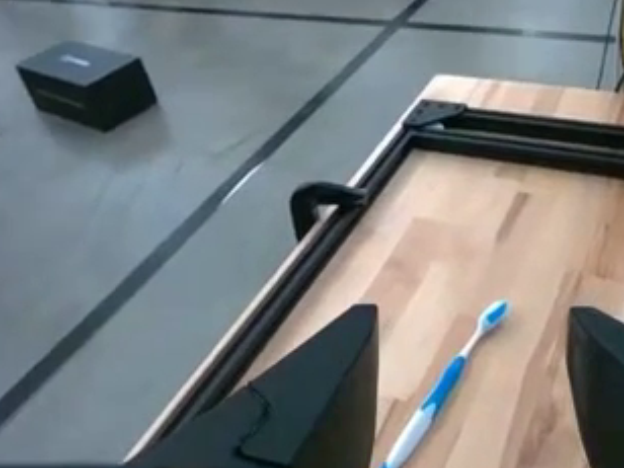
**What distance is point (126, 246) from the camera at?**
2.19 meters.

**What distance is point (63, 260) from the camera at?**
2.20 meters.

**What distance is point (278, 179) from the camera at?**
2.30 meters.

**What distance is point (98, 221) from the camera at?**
2.32 meters.

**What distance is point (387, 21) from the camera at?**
3.19 meters.

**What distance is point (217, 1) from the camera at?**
3.79 meters.

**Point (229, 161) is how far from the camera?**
2.46 meters.

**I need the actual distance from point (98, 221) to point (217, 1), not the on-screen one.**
1.95 meters.

